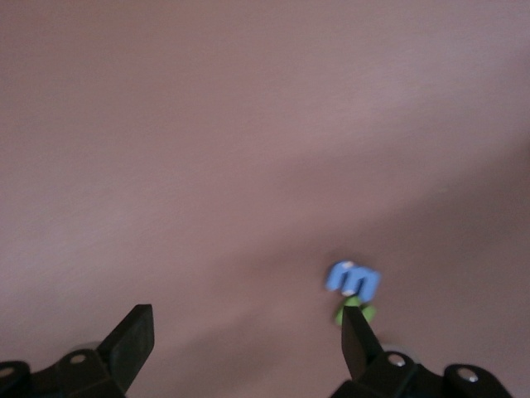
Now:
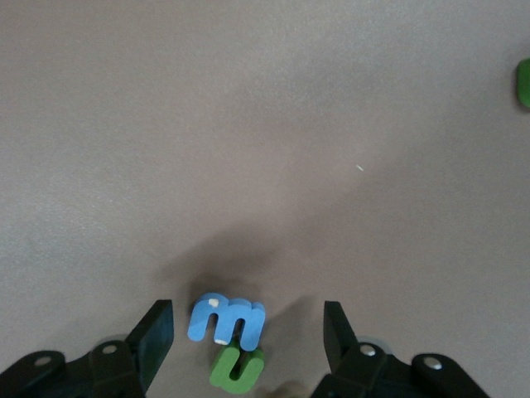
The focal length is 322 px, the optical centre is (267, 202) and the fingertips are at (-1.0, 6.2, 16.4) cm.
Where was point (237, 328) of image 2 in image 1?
[358, 285]
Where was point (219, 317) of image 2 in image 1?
[347, 276]
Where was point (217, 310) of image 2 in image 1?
[347, 271]
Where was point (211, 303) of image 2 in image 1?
[344, 265]
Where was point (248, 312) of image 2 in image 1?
[369, 274]
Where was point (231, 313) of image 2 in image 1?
[357, 273]
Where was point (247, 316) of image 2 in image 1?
[368, 276]
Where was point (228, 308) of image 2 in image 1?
[355, 270]
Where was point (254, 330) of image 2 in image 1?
[372, 286]
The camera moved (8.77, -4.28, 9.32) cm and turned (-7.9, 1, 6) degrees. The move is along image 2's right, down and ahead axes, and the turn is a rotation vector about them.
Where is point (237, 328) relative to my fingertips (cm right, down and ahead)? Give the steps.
Same point in image 1: (358, 285)
Lens distortion: small
With the camera's turn undone = (358, 285) rotated by (7.9, -1, -6) degrees = (356, 229)
Parallax in x = 356 - 237 = 119 px
Pixels from centre = 356 - 267 = 89 px
Depth = (focal length * move right - pixels from centre * move ahead) / parallax = (322 * 8.77 - 89 * 9.32) / 119 = (2823.94 - 829.48) / 119 = 1994.46 / 119 = 16.8 cm
Right of the camera = (x - centre x) * depth / focal length = (237 - 267) * 16.8 / 322 = -1.6 cm
Down from the camera = (y - centre y) * depth / focal length = (328 - 202) * 16.8 / 322 = 6.6 cm
From the fingertips = (right, down, depth) - fingertips = (-1.6, 6.6, 16.8) - (-1.0, 6.2, 16.4) = (-0.6, 0.4, 0.4) cm
Between the fingers? yes
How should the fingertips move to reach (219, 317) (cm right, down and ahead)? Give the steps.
Same point in image 1: (347, 276)
Lens distortion: small
With the camera's turn undone = (347, 276) rotated by (7.9, -1, -6) degrees = (344, 222)
Parallax in x = 344 - 219 = 125 px
Pixels from centre = 344 - 267 = 77 px
Depth = (focal length * move right - pixels from centre * move ahead) / parallax = (322 * 8.77 - 77 * 9.32) / 125 = (2823.94 - 717.64) / 125 = 2106.3 / 125 = 16.9 cm
Right of the camera = (x - centre x) * depth / focal length = (219 - 267) * 16.9 / 322 = -2.5 cm
Down from the camera = (y - centre y) * depth / focal length = (317 - 202) * 16.9 / 322 = 6.0 cm
From the fingertips = (right, down, depth) - fingertips = (-2.5, 6.0, 16.9) - (-1.0, 6.2, 16.4) = (-1.5, -0.2, 0.5) cm
Between the fingers? yes
